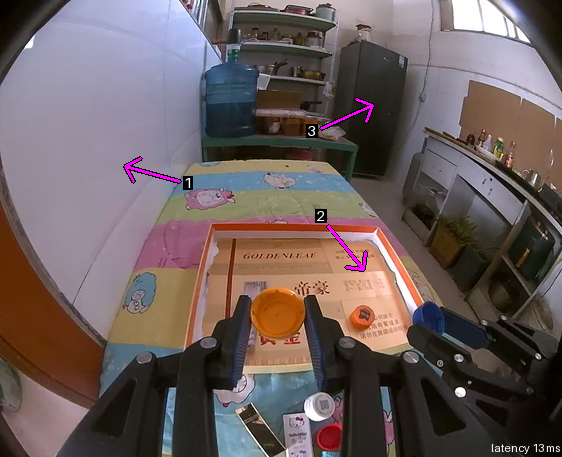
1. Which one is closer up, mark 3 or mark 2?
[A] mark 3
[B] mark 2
B
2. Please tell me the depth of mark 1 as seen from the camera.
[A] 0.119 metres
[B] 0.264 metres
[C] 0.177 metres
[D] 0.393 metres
B
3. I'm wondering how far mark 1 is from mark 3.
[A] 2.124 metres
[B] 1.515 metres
A
